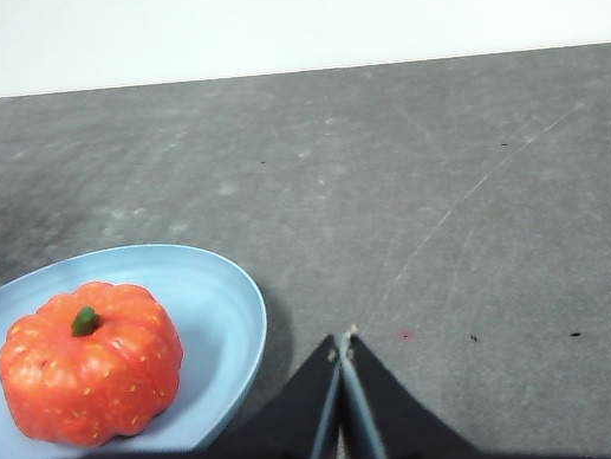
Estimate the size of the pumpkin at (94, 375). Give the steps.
Actual size ≈ 7.3 cm
Edge pixels: (71, 293), (112, 437)
Apparent size = sqrt((112 - 71)^2 + (437 - 293)^2) = 150 px
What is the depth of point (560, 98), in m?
0.561
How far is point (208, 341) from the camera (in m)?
0.312
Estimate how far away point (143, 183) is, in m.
0.502
